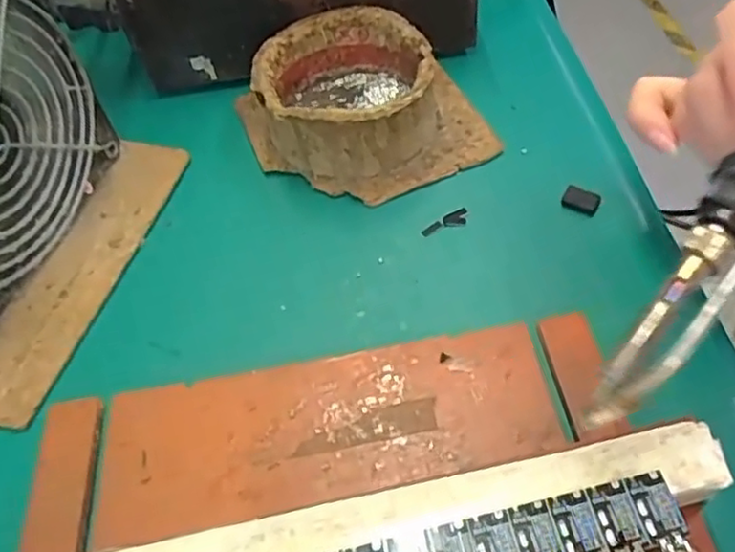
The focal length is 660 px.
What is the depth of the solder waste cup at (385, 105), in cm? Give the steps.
Edge pixels: (253, 150), (446, 72)
Actual span ≈ 10.1 cm
Apparent span = sqrt((446 - 253)^2 + (150 - 72)^2) = 208 px
Distance = focal length * actual span / apparent span = 660 * 10.1 / 208 = 32.0 cm
